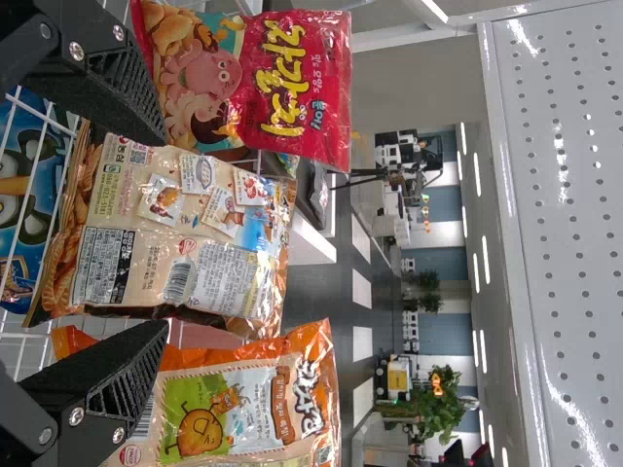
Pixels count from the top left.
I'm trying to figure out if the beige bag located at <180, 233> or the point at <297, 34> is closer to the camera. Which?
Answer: the beige bag located at <180, 233>
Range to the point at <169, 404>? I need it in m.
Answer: roughly 0.284 m
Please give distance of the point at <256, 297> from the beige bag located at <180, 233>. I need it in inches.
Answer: roughly 3.5 in
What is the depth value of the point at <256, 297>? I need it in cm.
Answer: roughly 35.3 cm
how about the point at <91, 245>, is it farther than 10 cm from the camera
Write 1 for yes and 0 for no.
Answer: 1
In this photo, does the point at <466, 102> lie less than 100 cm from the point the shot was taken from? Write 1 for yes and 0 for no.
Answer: 0
